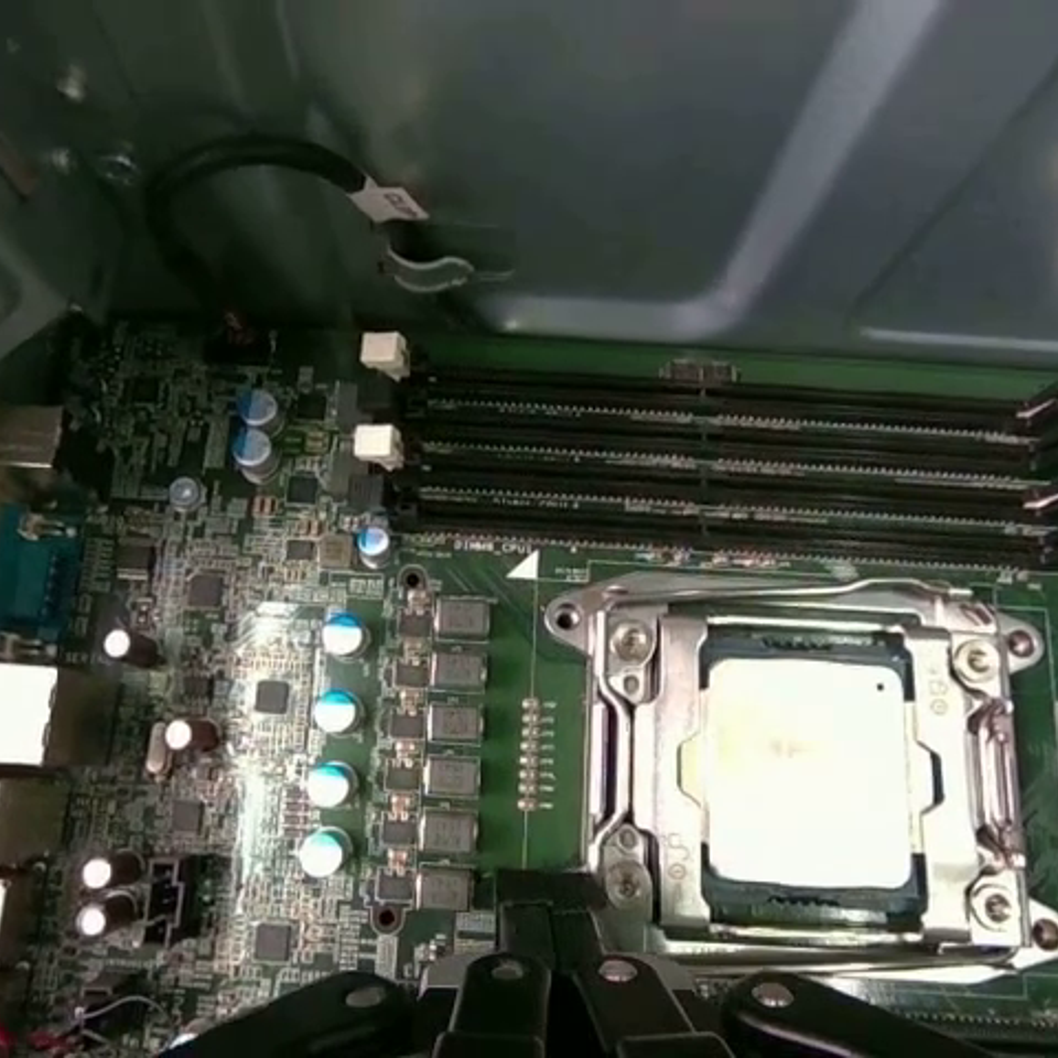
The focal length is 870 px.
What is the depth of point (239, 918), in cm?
16.6
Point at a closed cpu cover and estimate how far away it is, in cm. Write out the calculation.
Pixel: (657, 664)
Endpoints: (589, 774), (1017, 774)
Apparent size = 1017 − 589 = 428 px
Actual size ≈ 8.3 cm
Distance = focal length × actual size / apparent size = 870 × 8.3 / 428 = 16.9 cm
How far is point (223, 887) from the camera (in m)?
0.168
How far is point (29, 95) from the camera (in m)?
0.124
